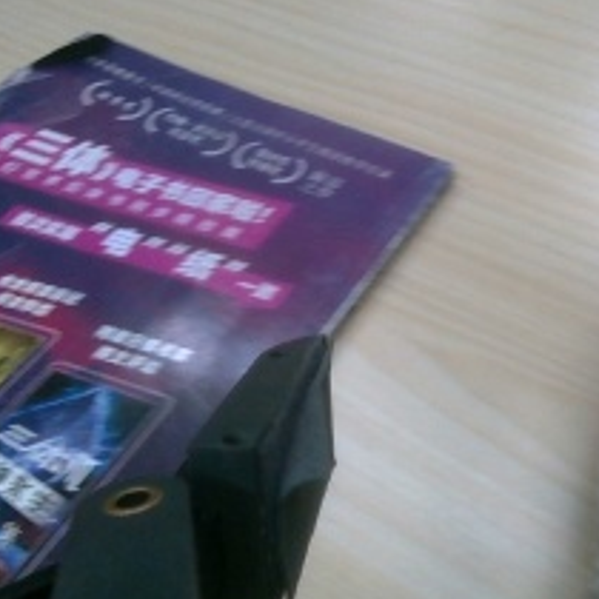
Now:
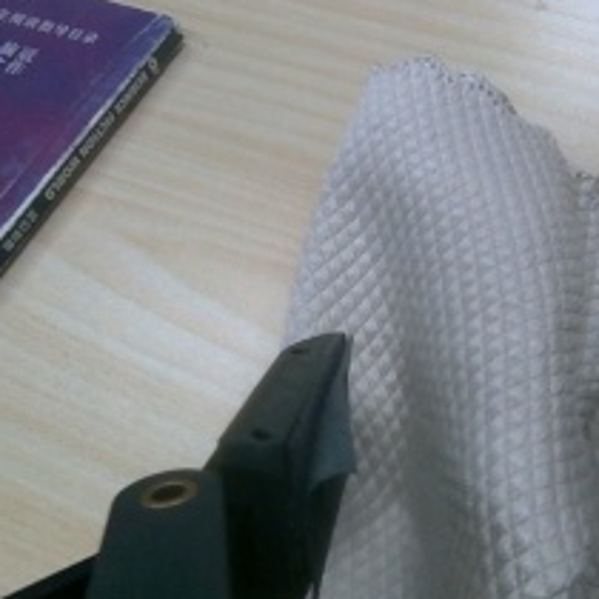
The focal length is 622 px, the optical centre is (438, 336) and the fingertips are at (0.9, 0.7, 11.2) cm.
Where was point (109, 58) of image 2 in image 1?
[401, 192]
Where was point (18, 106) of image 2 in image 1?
[330, 226]
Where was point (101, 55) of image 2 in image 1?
[394, 189]
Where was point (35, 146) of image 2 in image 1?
[347, 261]
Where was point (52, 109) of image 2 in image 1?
[358, 231]
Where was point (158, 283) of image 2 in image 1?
[448, 390]
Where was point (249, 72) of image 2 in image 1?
[510, 214]
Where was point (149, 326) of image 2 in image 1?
[441, 425]
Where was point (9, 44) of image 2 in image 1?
[320, 172]
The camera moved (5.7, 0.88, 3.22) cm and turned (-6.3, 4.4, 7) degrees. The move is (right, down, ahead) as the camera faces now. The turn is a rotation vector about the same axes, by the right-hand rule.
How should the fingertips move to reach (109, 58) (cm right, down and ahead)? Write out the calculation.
Match in image 1: (401, 192)
Lens distortion: small
With the camera's turn undone = (401, 192) rotated by (6.3, -4.4, -7) degrees = (328, 125)
Shift in x = 328 - 109 = 219 px
Pixels from centre = 328 - 438 = -110 px
Depth = (focal length * move right - pixels from centre * move ahead) / shift = (622 * 5.7 - (-110) * 3.22) / 219 = (3545.4 - (-354.2)) / 219 = 3899.6 / 219 = 17.8 cm
Right of the camera = (x - centre x) * depth / focal length = (109 - 438) * 17.8 / 622 = -9.4 cm
Down from the camera = (y - centre y) * depth / focal length = (58 - 336) * 17.8 / 622 = -8.0 cm
From the fingertips = (right, down, depth) - fingertips = (-9.4, -8.0, 17.8) - (0.9, 0.7, 11.2) = (-10.3, -8.7, 6.6) cm
If I closed now, would that point be between the fingertips? no
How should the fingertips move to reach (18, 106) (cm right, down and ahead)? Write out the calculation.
Match in image 1: (330, 226)
Lens distortion: small
With the camera's turn undone = (330, 226) rotated by (6.3, -4.4, -7) degrees = (259, 169)
Shift in x = 259 - 18 = 241 px
Pixels from centre = 259 - 438 = -179 px
Depth = (focal length * move right - pixels from centre * move ahead) / shift = (622 * 5.7 - (-179) * 3.22) / 241 = (3545.4 - (-576.38)) / 241 = 4121.78 / 241 = 17.1 cm
Right of the camera ~ -11.7 cm
Down from the camera ~ -6.4 cm
From the fingertips = (right, down, depth) - fingertips = (-11.7, -6.4, 17.1) - (0.9, 0.7, 11.2) = (-12.6, -7.1, 5.9) cm
If I closed now, would that point be between the fingertips? no
